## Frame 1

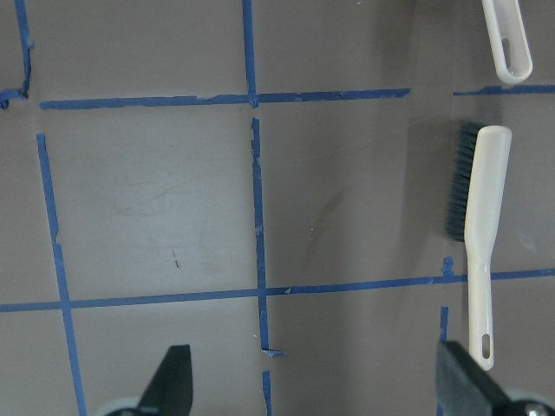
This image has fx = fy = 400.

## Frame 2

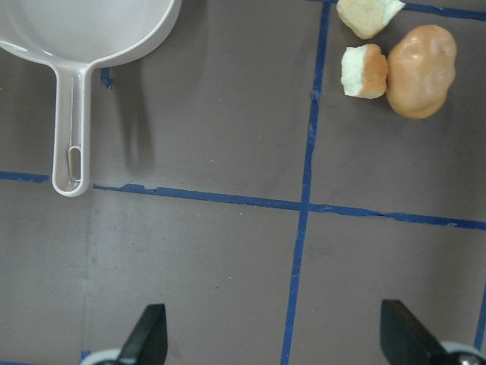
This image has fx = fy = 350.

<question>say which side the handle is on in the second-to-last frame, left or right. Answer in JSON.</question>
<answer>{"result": "right"}</answer>
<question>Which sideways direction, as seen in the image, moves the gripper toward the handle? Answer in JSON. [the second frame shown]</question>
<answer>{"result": "left"}</answer>
